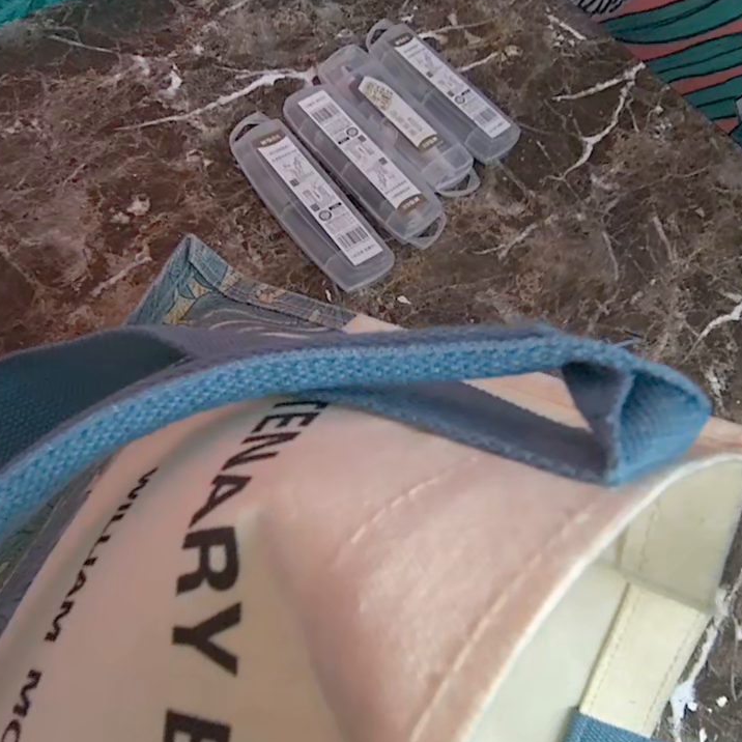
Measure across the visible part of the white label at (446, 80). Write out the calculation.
Actual size ≈ 10.5 cm
Opposite edges: (404, 42), (504, 132)
Size in the image = √((504 − 404)² + (132 − 42)²) = 135 px
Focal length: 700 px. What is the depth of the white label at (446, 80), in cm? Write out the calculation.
Distance = focal length × actual size ÷ size in the image = 700 × 10.5 ÷ 135 = 54.4 cm
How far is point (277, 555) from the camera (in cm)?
10.3
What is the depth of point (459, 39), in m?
0.595
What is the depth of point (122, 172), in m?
0.455
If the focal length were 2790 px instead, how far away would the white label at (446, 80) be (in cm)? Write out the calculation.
Distance = focal length × actual size ÷ size in the image = 2790 × 10.5 ÷ 135 = 217.0 cm
